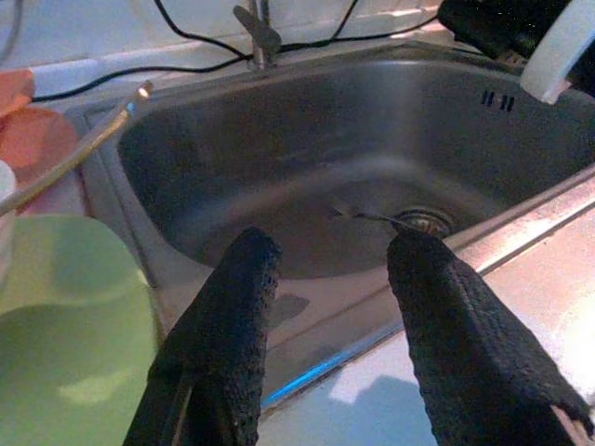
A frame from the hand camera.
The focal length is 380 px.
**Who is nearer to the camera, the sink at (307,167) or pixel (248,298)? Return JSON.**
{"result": "pixel (248,298)"}

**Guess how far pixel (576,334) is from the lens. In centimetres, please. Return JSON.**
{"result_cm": 15.9}

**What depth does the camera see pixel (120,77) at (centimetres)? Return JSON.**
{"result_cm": 46.6}

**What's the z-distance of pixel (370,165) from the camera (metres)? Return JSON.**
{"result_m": 0.620}

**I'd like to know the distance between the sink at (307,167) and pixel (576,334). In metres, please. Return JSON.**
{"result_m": 0.456}

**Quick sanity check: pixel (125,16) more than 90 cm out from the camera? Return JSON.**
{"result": false}

